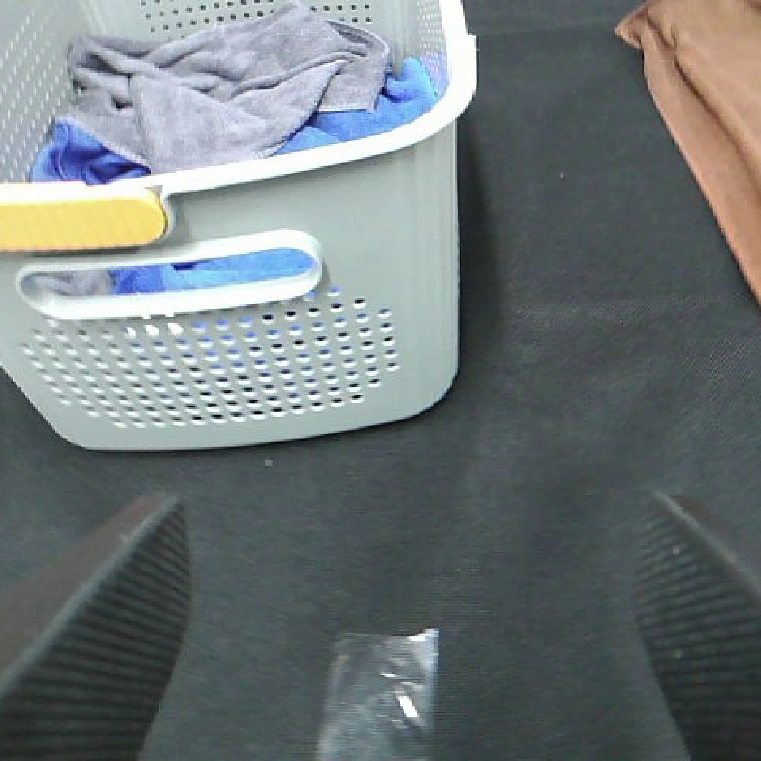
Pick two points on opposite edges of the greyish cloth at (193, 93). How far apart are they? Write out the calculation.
Real size ≈ 22.3 cm
Opposite edges: (66, 115), (388, 60)
Apparent size = sqrt((388 - 66)^2 + (115 - 60)^2) = 327 px
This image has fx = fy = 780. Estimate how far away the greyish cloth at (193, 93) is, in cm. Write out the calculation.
Depth = focal length * real size / apparent size = 780 * 22.3 / 327 = 53.2 cm
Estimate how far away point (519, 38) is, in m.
0.679
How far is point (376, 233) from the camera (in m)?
0.317
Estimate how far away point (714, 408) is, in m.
0.422
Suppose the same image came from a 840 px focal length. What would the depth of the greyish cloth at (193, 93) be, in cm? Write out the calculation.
Depth = focal length * real size / apparent size = 840 * 22.3 / 327 = 57.3 cm
